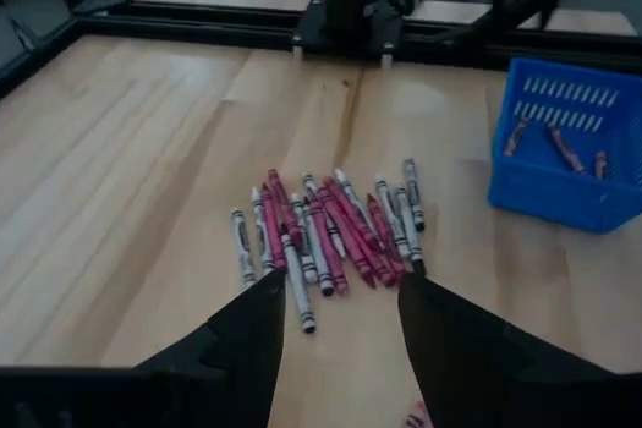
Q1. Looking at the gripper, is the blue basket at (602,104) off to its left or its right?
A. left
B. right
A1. B. right

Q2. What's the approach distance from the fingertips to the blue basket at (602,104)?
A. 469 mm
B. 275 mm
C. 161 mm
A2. B. 275 mm

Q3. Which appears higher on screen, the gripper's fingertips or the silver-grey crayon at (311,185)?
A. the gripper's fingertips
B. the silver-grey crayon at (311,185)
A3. B. the silver-grey crayon at (311,185)

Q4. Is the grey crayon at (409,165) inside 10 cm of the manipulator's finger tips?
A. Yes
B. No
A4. B. No

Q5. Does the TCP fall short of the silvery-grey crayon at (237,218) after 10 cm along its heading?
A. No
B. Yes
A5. B. Yes

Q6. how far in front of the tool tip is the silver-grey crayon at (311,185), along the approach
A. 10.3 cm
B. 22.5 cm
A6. B. 22.5 cm

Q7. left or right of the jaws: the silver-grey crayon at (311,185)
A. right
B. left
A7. B. left

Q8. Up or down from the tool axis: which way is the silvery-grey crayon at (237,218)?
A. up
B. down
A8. B. down

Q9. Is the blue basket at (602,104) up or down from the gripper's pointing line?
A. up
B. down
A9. A. up

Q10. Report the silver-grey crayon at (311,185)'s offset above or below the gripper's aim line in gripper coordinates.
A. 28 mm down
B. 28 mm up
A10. A. 28 mm down

